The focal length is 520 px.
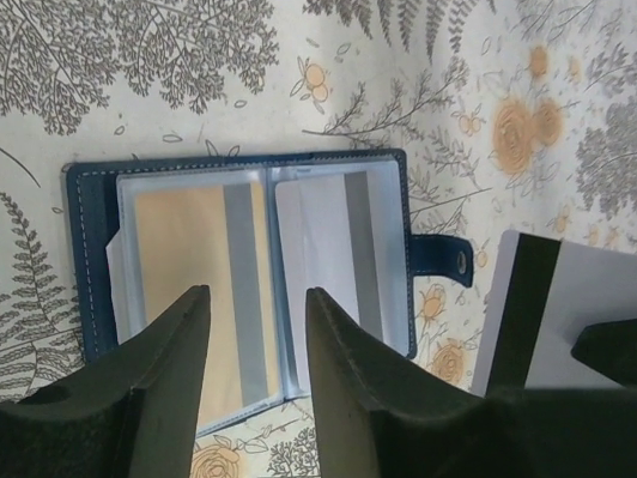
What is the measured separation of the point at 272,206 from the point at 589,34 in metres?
0.301

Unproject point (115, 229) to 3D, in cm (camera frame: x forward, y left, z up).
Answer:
(16.5, 6.7, 0.3)

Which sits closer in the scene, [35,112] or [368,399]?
[368,399]

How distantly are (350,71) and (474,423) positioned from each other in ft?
0.704

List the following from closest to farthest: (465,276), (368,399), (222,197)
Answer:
(368,399)
(222,197)
(465,276)

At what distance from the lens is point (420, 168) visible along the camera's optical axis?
10.61 inches

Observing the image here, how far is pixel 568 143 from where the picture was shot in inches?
14.28

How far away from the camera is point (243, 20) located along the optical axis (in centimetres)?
19.9

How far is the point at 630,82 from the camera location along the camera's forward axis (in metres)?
0.420

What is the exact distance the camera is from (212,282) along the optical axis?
0.184 meters

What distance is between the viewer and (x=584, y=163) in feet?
1.240

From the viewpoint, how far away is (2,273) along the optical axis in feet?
0.489

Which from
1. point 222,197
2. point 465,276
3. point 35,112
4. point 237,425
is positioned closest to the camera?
point 35,112

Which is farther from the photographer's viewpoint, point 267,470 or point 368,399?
point 267,470

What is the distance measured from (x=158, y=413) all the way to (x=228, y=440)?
0.452ft

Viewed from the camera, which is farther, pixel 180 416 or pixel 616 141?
pixel 616 141

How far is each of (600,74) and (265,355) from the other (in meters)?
0.333

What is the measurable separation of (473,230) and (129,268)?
0.200m

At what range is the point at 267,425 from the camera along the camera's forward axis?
0.708 feet

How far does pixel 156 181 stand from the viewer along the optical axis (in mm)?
168

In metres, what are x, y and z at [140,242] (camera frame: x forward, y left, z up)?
(0.166, 0.059, -0.001)

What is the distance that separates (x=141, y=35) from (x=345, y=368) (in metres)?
0.143

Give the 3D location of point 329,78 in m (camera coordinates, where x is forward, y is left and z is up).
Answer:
(0.228, -0.004, 0.071)
